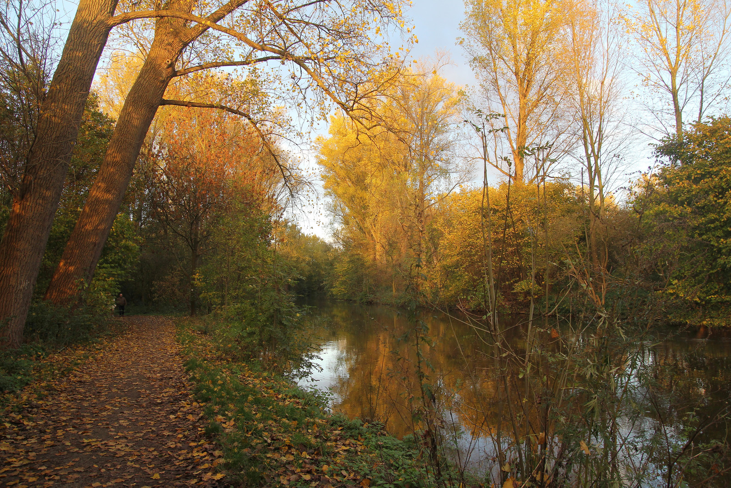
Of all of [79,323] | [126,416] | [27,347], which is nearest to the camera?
[126,416]

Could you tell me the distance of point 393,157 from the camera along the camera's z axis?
7.59 meters

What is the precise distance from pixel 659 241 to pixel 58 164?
8.51 m

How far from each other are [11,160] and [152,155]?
1016cm

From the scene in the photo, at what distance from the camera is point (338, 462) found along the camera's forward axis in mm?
3881

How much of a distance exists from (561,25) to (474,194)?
7170 millimetres

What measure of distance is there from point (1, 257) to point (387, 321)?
42.1 ft

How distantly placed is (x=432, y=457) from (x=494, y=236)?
546 inches

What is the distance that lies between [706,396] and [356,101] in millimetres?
7435

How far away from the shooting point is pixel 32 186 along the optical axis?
660 cm

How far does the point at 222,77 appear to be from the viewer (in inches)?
418

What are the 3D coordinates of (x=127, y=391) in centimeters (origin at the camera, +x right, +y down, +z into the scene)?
(-331, 205, 548)

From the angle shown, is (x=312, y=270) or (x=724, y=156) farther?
(x=312, y=270)

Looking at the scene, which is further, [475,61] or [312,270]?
[312,270]

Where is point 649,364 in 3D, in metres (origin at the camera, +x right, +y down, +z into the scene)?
(2.00, 0.85, 2.78)

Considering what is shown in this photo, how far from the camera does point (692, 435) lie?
252 centimetres

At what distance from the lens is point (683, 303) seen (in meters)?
3.01

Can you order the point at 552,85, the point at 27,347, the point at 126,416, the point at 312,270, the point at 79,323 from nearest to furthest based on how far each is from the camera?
the point at 126,416 < the point at 27,347 < the point at 79,323 < the point at 552,85 < the point at 312,270

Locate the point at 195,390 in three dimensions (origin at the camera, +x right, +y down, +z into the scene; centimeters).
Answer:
(-238, 204, 552)

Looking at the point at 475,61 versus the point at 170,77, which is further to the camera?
the point at 475,61

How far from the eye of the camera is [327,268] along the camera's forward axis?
40.1 m

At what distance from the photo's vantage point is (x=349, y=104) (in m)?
7.40

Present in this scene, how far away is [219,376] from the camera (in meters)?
6.11
